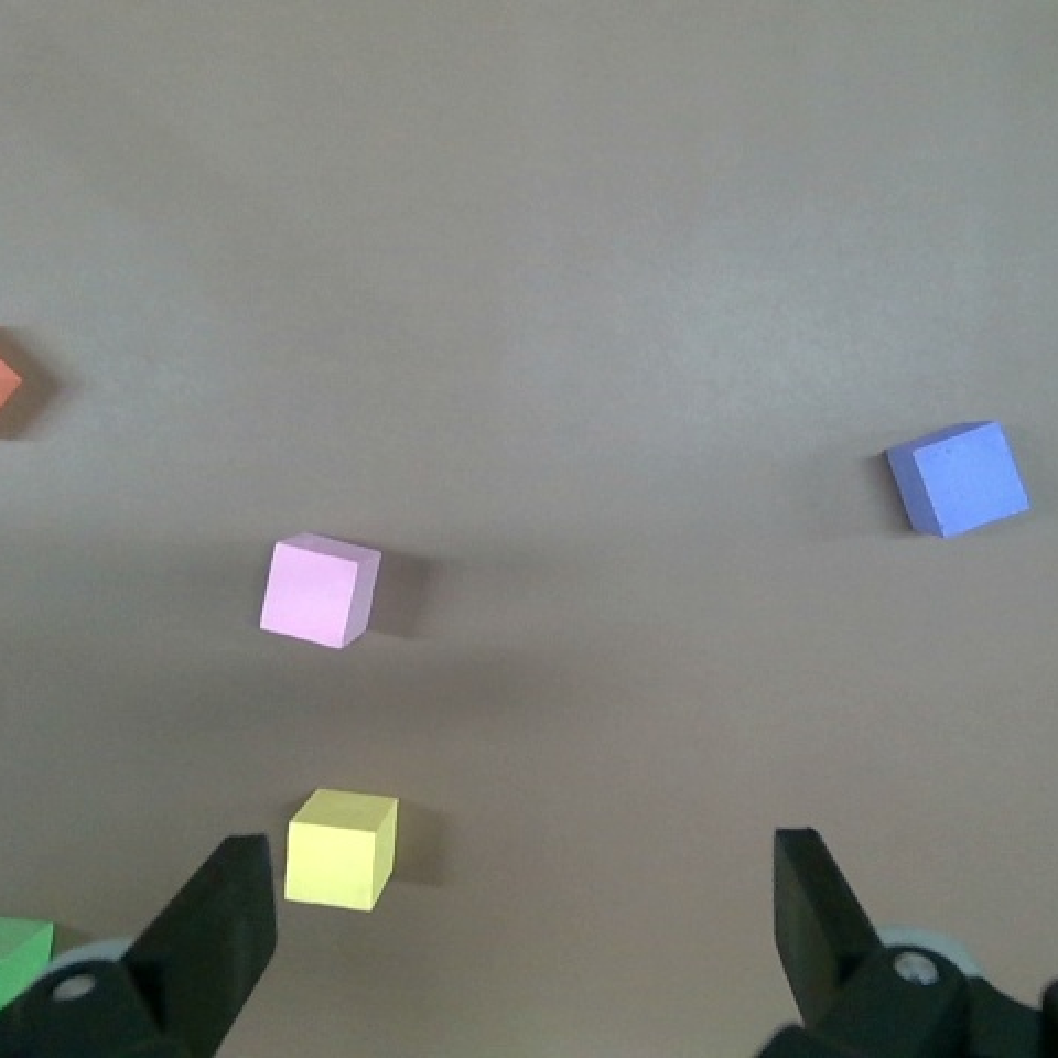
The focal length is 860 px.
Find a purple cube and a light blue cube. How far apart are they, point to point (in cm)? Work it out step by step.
Purple cube: at (320, 589), depth ≈ 57.0 cm
Light blue cube: at (957, 474), depth ≈ 54.8 cm
Gap in the image plane ≈ 42.4 cm
Depth gap = 57.0 − 54.8 = 2.2 cm
Total distance = √(gap in the image plane² + depth gap²) = √(42.4² + 2.2²) = 42.5 cm
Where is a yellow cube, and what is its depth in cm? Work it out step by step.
Pixel: (340, 832)
Edge pixels: (334, 904), (348, 792)
Span in the image = √((348 − 334)² + (904 − 792)²) = 113 px
Real span ≈ 7.8 cm
Depth = focal length × real span ÷ span in the image = 860 × 7.8 ÷ 113 = 59.4 cm
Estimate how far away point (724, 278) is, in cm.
59.9
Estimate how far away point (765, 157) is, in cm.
58.8
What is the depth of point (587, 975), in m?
0.668
